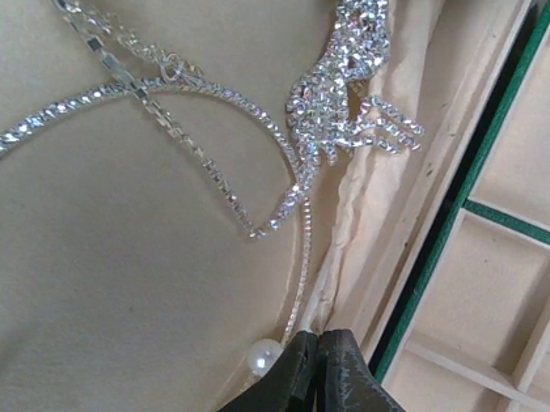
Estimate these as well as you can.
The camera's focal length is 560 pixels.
Question: Give the depth of point <201, 102> relative to the camera. (in meters)
Answer: 0.115

Question: Give the depth of point <204, 301> relative to the camera. (in meters)
Answer: 0.132

Question: Give the depth of point <445, 111> relative to the camera. (in meters)
Answer: 0.168

Question: Give the depth of point <390, 298> relative to the camera. (in meters)
Answer: 0.174

Question: Give the depth of point <322, 35> relative to the camera. (in meters)
Answer: 0.132

Question: Give the depth of point <70, 220> relative to the camera. (in meters)
Answer: 0.104

